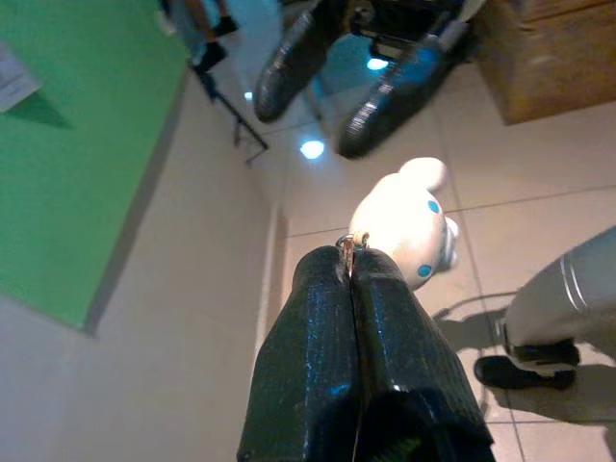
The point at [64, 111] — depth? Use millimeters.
477 millimeters or so.
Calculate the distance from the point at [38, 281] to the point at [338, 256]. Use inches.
I get 17.7 inches.
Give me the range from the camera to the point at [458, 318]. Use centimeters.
I'd estimate 89.5 centimeters.
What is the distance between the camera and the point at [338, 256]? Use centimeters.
Its depth is about 8.9 centimeters.
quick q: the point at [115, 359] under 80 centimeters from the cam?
yes
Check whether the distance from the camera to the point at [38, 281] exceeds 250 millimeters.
yes
